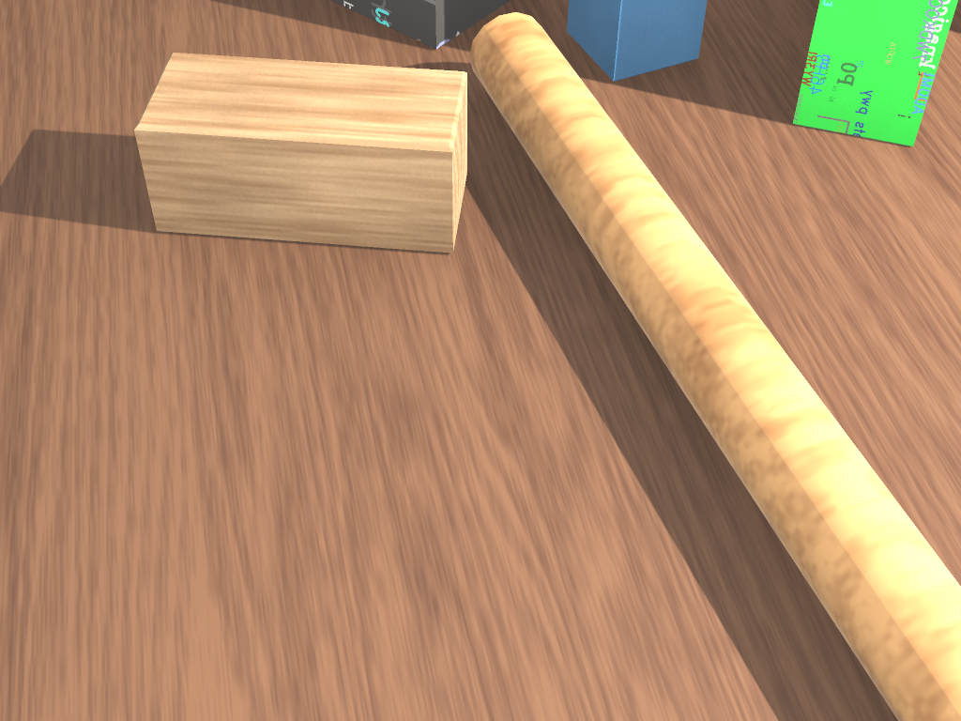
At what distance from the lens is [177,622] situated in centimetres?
27.5

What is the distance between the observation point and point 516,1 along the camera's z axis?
0.45 meters

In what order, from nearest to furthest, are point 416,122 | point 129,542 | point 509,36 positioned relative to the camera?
point 129,542
point 416,122
point 509,36

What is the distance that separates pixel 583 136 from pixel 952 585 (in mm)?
157

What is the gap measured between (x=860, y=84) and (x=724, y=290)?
0.361ft

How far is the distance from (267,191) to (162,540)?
4.06 inches

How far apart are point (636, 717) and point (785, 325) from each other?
12.2 centimetres

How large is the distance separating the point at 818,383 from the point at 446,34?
7.04 inches

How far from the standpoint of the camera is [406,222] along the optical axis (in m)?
0.35

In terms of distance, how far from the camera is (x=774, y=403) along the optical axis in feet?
0.94

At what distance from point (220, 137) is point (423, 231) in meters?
0.06

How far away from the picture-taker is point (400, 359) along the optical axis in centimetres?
32.9

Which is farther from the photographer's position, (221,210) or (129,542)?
(221,210)

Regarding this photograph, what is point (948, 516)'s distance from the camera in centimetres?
29.6

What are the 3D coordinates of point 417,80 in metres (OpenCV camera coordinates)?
(-0.017, -0.076, 0.351)

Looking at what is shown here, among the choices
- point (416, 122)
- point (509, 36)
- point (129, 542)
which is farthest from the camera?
point (509, 36)

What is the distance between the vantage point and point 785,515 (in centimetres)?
27.5

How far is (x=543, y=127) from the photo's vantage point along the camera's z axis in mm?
362

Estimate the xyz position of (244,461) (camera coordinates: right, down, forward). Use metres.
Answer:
(-0.055, 0.024, 0.305)

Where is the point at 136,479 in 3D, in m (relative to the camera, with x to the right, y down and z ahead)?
(-0.080, 0.027, 0.301)

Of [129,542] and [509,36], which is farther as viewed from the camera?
[509,36]

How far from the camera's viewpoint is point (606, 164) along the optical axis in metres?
0.34

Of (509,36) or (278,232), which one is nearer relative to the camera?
(278,232)
